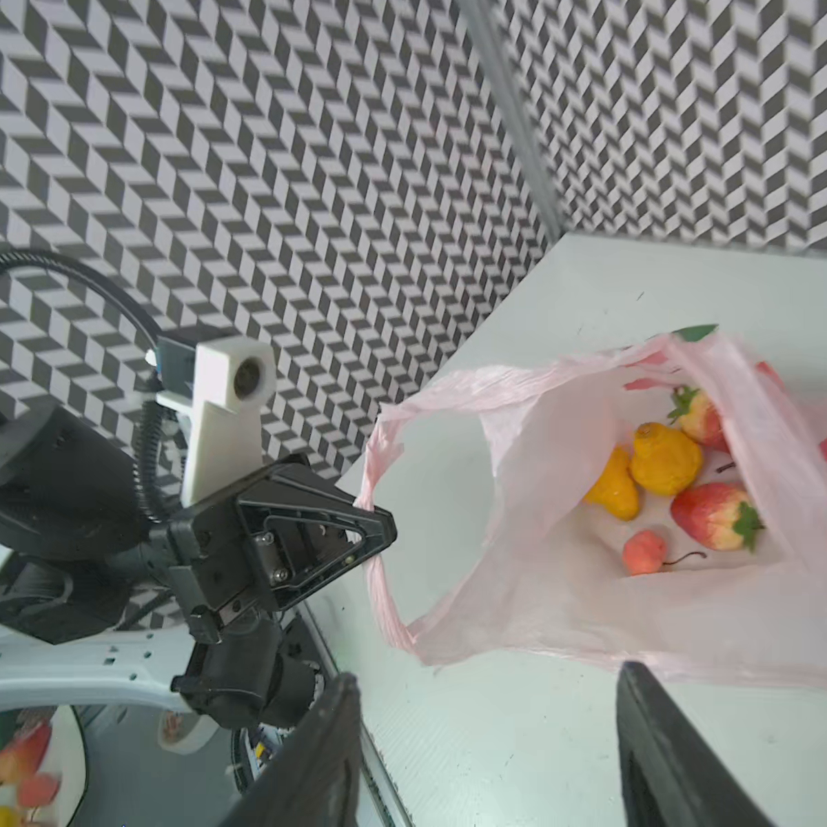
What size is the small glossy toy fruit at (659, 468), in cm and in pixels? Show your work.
True size ≈ 5.8 cm
Opposite edges: (649, 491), (677, 429)
Size in the image = √((677 - 649)² + (491 - 429)²) = 68 px
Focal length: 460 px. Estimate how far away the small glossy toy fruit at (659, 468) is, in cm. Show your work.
Distance = focal length × true size / size in the image = 460 × 5.8 / 68 = 39.2 cm
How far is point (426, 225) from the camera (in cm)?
73.7
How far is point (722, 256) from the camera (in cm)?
58.1
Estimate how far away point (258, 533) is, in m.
0.24
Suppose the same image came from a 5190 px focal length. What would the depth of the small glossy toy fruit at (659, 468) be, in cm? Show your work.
Distance = focal length × true size / size in the image = 5190 × 5.8 / 68 = 442.7 cm
